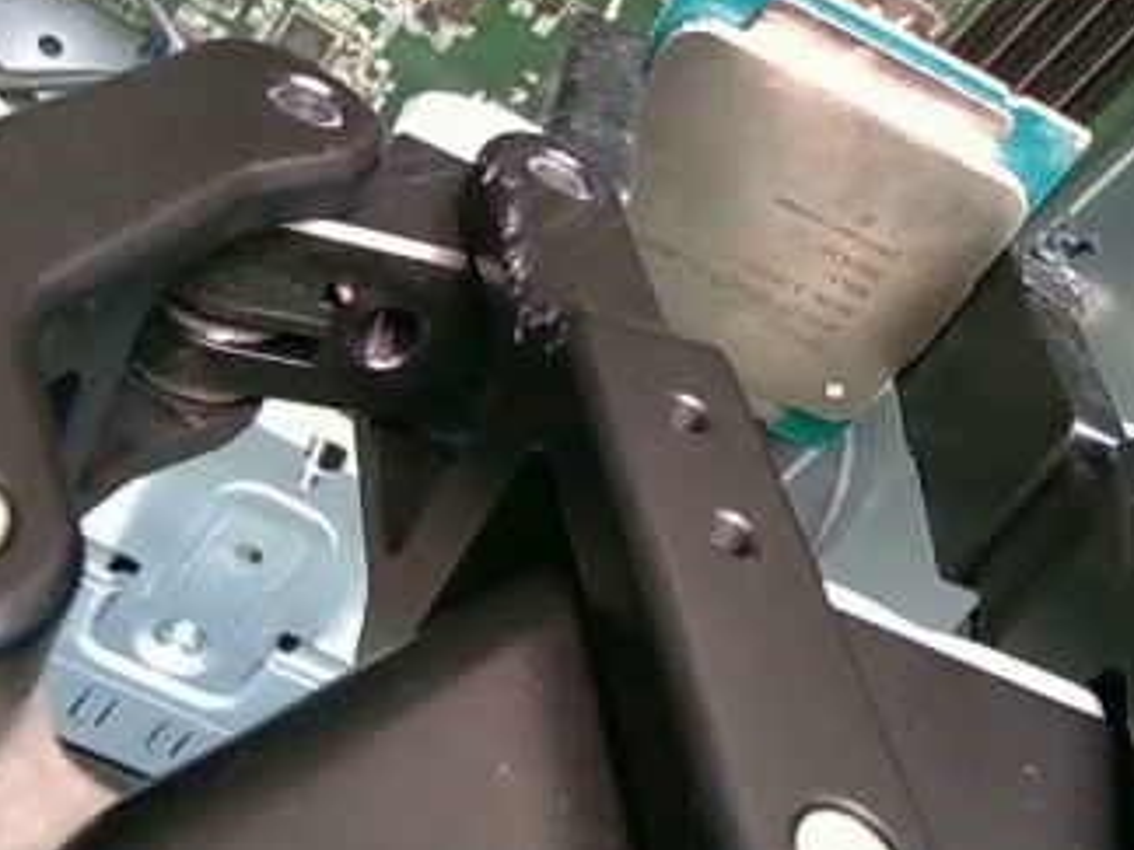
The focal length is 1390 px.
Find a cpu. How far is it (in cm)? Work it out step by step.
Position in the image: (813, 229)
Edge pixels: (648, 45), (958, 302)
Apparent size = √((958 - 648)² + (302 - 45)²) = 403 px
True size ≈ 4.3 cm
Distance from the camera = focal length · true size / apparent size = 1390 · 4.3 / 403 = 14.8 cm
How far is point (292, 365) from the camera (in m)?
0.106
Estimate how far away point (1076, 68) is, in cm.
31.1
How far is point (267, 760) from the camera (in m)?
0.062
